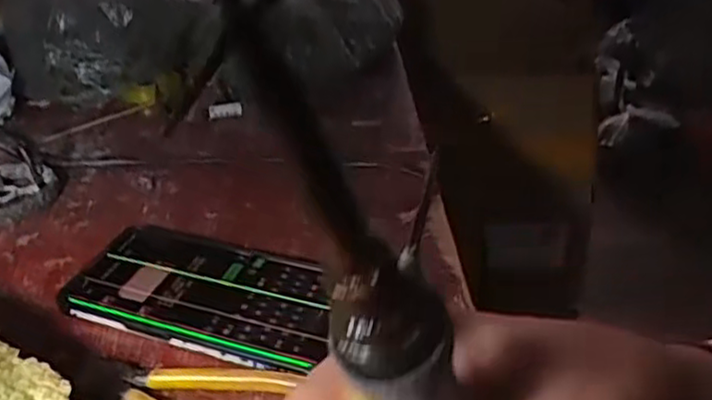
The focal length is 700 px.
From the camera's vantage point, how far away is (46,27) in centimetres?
59.3

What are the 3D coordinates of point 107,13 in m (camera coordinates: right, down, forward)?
(-0.210, -0.158, 0.584)

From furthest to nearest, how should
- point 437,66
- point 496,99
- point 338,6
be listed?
point 496,99 → point 437,66 → point 338,6

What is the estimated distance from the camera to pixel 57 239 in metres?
0.453

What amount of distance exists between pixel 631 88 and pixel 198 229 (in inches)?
68.09

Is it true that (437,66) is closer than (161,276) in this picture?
No

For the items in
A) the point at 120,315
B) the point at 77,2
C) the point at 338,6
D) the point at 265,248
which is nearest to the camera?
the point at 120,315

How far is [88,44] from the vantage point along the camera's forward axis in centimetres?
59.7

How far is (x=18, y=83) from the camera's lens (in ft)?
2.096

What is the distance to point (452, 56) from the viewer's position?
820 millimetres

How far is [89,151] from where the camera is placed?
556 mm

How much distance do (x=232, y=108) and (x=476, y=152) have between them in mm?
332

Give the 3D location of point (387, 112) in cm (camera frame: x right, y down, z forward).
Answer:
(2.6, -7.4, 59.0)

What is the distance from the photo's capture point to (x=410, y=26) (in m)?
0.743

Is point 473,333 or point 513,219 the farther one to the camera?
point 513,219

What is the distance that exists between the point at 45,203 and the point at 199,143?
12.8 centimetres

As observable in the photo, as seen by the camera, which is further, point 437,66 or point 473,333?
point 437,66

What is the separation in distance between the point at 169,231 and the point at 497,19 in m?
0.552

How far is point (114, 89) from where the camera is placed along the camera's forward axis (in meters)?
0.623

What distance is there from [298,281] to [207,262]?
0.192 feet

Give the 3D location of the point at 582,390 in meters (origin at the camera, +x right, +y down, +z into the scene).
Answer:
(0.055, 0.046, 0.174)

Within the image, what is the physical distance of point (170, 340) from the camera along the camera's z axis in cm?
36.3

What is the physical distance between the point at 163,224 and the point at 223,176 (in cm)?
6.5
